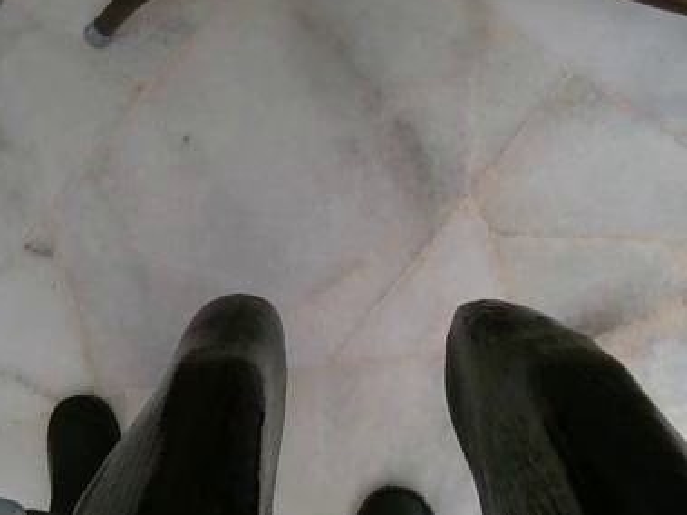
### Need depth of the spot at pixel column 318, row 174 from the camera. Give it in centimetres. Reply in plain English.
The range from the camera to the spot at pixel column 318, row 174 is 69.4 centimetres.

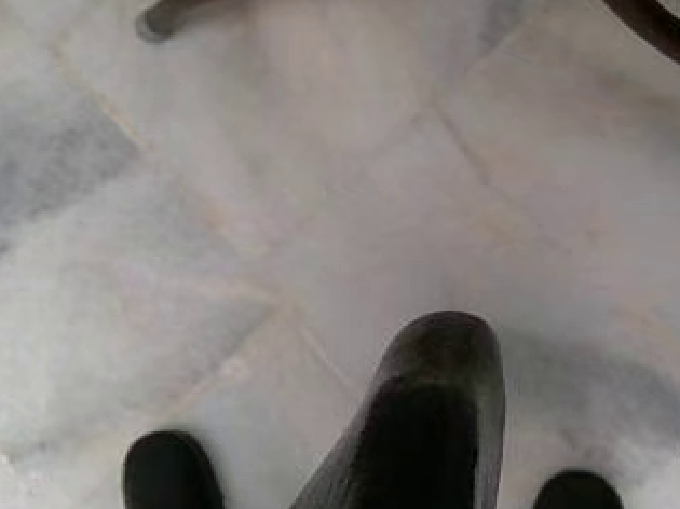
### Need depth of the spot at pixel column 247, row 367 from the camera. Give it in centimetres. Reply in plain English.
The range from the camera to the spot at pixel column 247, row 367 is 70.4 centimetres.

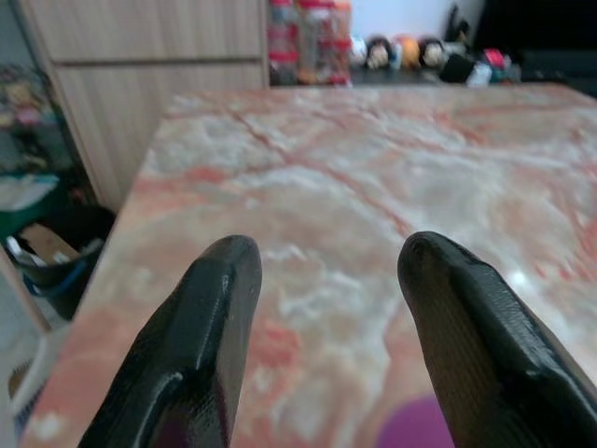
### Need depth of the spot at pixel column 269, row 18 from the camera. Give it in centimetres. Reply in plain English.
The range from the camera to the spot at pixel column 269, row 18 is 122.5 centimetres.

